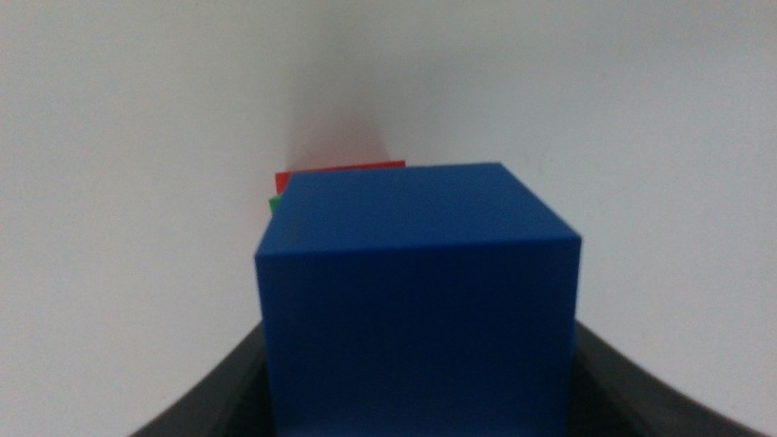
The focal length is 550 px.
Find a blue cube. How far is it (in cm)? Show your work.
Location: (419, 291)
Opposite edges: (260, 299), (576, 299)
Size in the image = 576 − 260 = 316 px
Physical size ≈ 5.6 cm
Distance from the camera = focal length × physical size ÷ size in the image = 550 × 5.6 ÷ 316 = 9.7 cm
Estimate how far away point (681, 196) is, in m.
0.272
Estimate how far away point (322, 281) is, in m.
0.099
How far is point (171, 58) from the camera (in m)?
0.251
